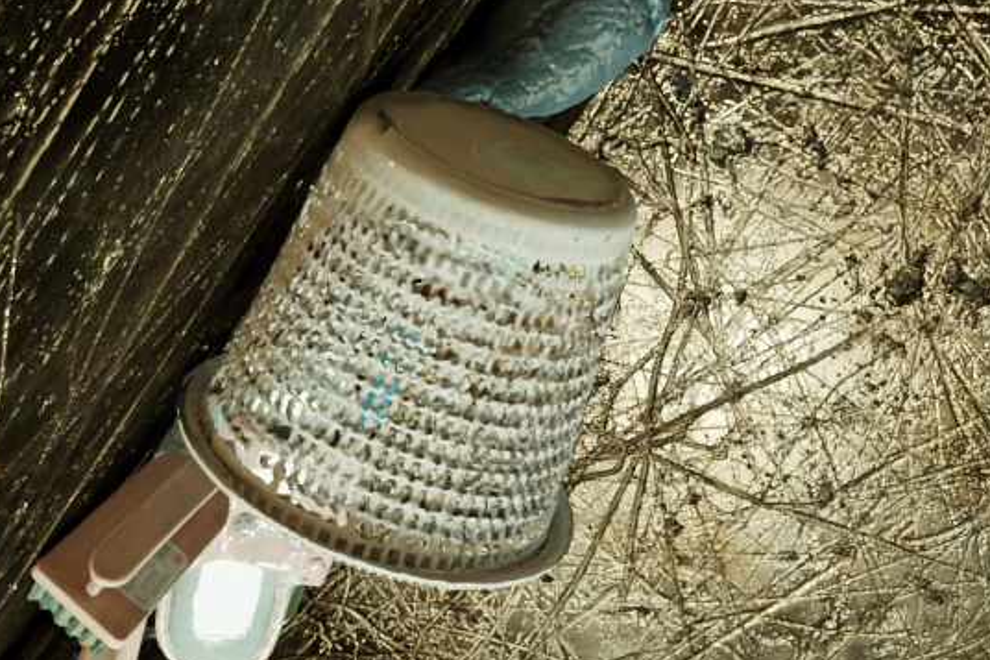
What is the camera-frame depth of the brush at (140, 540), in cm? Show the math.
Opposite edges: (207, 474), (58, 624)
Actual span across the view ≈ 11.8 cm
Span in pixels = √((207 - 58)² + (624 - 474)²) = 211 px
Focal length ≈ 1690 px
Distance from the camera = focal length · actual span / span in pixels = 1690 · 11.8 / 211 = 94.5 cm
